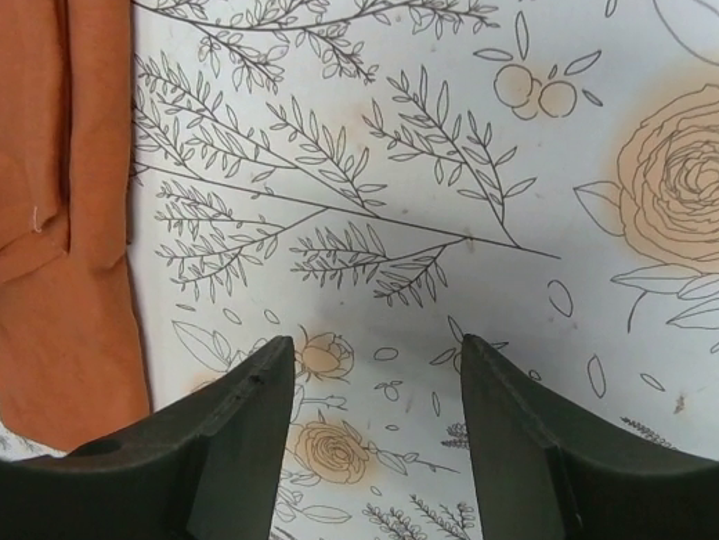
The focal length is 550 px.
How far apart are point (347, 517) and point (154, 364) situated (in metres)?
0.092

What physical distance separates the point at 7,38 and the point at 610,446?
0.185m

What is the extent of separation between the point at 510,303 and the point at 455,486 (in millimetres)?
69

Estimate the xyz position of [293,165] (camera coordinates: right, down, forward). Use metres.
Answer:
(-0.018, -0.029, 0.154)

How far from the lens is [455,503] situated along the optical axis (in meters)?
0.178

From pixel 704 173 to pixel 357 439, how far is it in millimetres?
129

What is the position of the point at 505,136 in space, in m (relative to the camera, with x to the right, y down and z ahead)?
(0.035, -0.032, 0.130)

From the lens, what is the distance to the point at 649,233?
0.125 m

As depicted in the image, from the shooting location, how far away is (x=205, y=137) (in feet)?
0.531

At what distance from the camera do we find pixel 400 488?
0.604 feet

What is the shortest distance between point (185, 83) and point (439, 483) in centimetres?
14.7

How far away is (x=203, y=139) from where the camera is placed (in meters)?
0.162

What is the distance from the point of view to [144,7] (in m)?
0.154

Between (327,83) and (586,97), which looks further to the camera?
(327,83)

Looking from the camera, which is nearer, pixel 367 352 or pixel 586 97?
pixel 586 97

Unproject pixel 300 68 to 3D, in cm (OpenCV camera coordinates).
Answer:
(-1.5, -5.3, 14.3)

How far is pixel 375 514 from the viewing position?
0.194 m

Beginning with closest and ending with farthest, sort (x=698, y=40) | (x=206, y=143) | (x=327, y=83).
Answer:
(x=698, y=40) < (x=327, y=83) < (x=206, y=143)

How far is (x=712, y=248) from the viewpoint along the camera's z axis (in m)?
0.121

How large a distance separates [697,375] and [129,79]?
0.577ft

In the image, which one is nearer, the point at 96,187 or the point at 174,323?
the point at 96,187

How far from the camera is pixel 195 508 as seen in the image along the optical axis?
0.071 metres

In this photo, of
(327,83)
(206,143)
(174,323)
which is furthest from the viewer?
(174,323)
